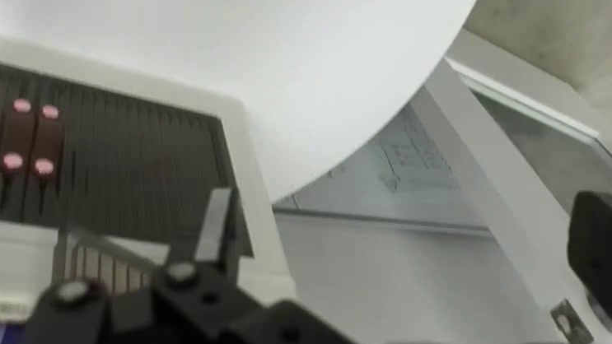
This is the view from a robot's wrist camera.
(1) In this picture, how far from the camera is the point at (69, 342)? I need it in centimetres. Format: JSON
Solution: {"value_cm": 9.5}
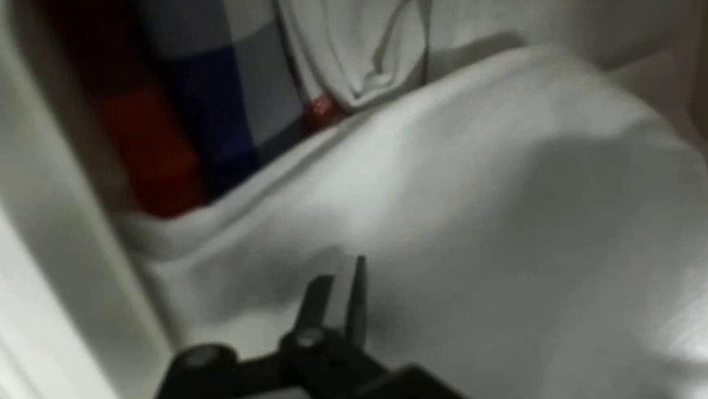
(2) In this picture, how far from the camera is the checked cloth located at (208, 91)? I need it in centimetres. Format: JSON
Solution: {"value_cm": 17.6}
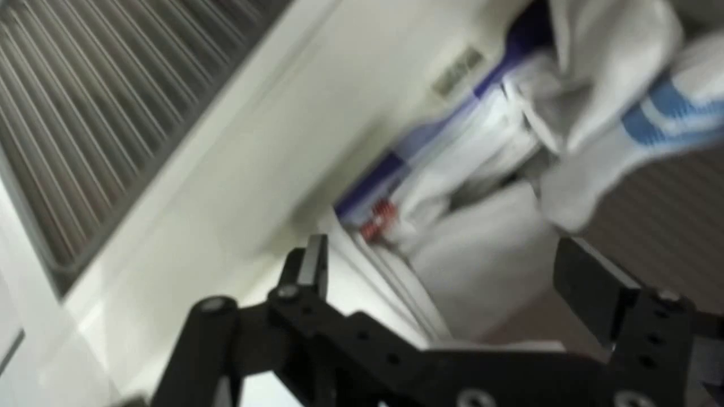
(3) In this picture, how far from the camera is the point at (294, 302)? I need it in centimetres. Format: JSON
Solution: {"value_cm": 11.1}
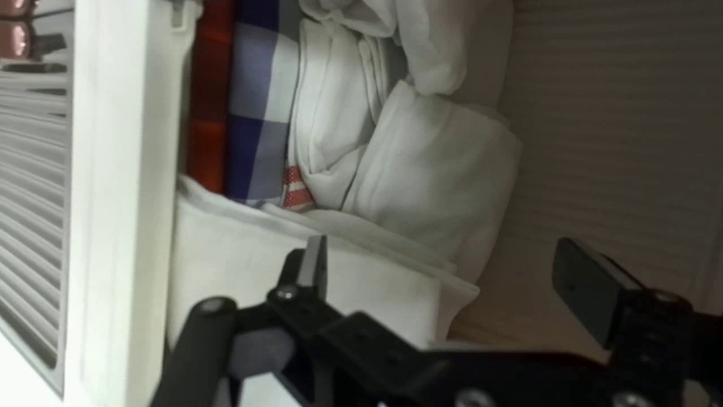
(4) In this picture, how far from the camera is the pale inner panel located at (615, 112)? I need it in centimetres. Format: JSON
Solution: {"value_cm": 36.5}
